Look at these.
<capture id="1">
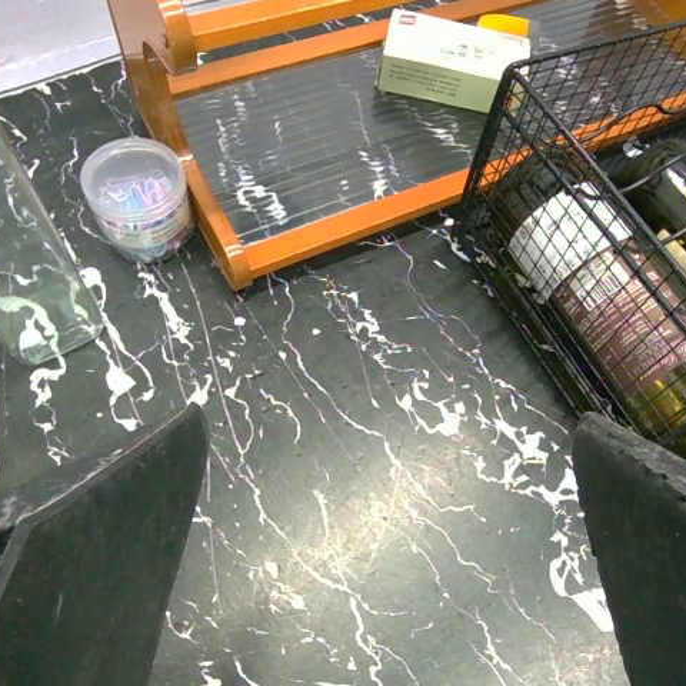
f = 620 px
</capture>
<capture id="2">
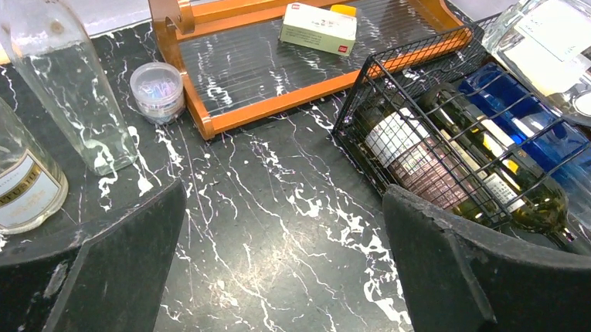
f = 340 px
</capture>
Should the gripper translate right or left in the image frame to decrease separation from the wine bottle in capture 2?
Right
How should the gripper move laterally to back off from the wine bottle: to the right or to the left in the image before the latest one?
Left
